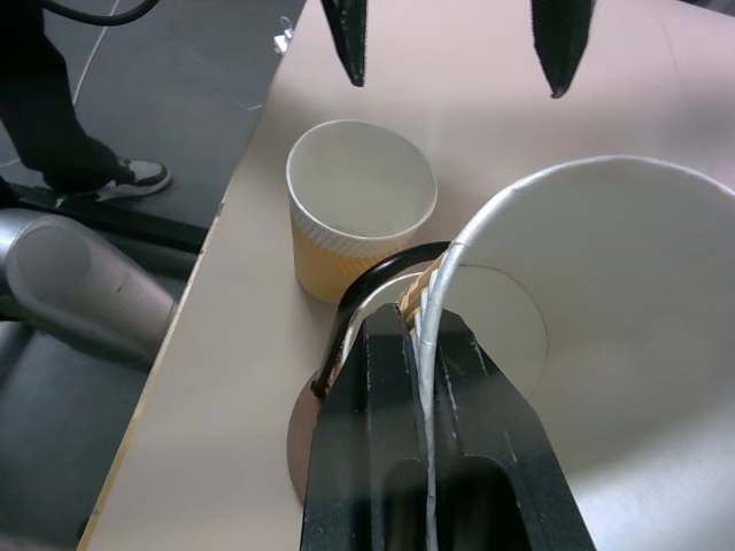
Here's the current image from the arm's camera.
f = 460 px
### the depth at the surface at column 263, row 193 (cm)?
29.9cm.

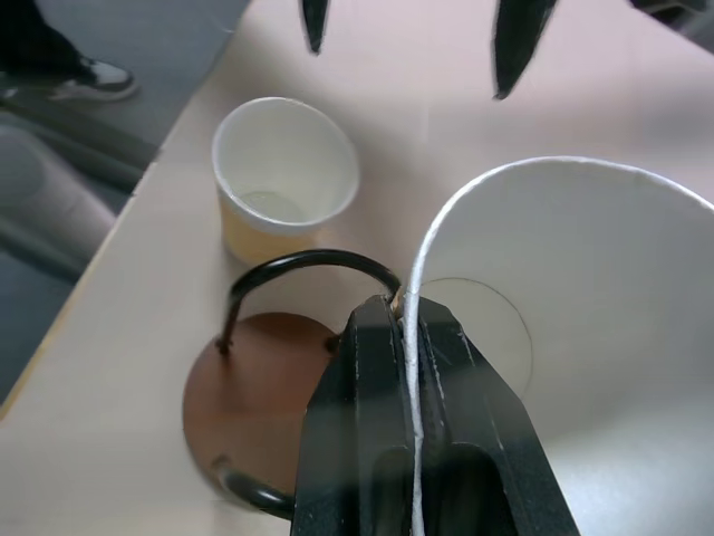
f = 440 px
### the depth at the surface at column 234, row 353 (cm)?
24.9cm.

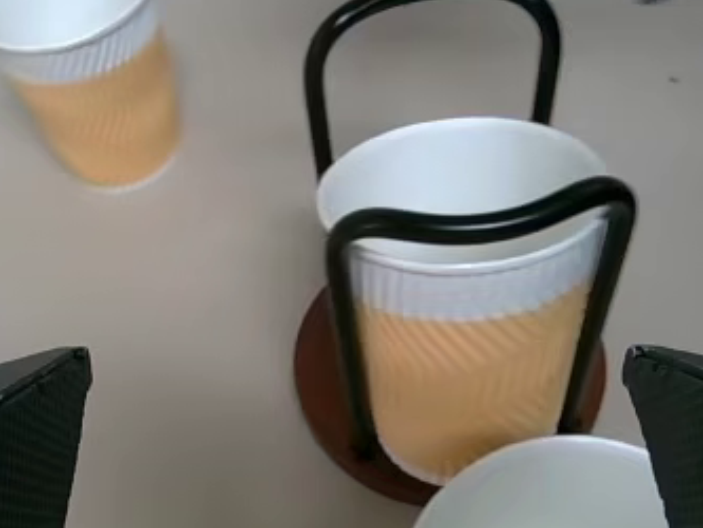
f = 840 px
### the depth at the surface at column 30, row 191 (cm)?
36.3cm.

